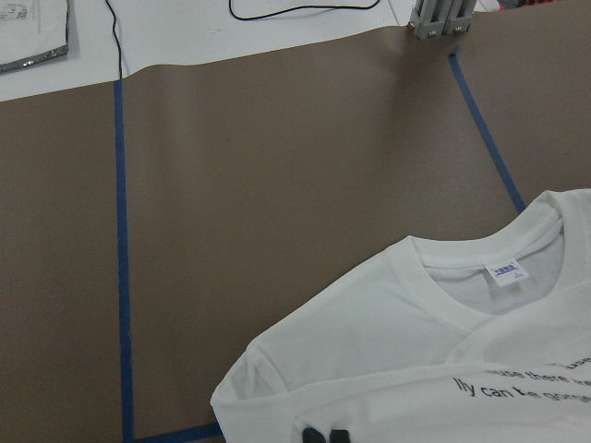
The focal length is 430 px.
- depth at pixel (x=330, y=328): 38.5 cm
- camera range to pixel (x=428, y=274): 40.2 cm
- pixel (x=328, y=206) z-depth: 43.9 cm
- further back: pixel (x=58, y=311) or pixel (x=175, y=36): Pixel (x=175, y=36)
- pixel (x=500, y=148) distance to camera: 45.7 cm
